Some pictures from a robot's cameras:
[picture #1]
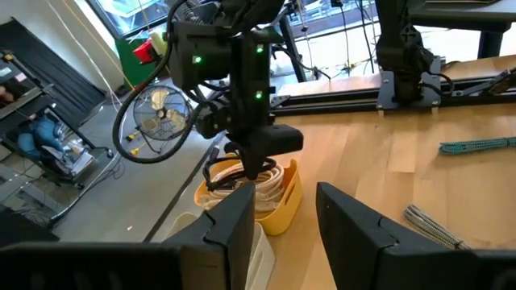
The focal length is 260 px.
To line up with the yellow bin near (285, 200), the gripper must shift right.
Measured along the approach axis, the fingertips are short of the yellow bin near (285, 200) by 11.9 inches.
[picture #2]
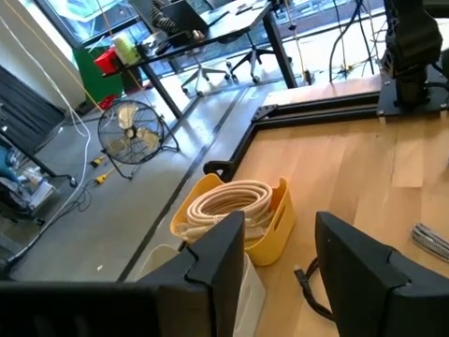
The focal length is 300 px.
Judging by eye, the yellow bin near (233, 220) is 3.8 inches from the camera.
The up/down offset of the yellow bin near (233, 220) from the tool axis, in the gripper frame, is 0.3 inches up.
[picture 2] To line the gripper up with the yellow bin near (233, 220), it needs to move 0.6 inches left.
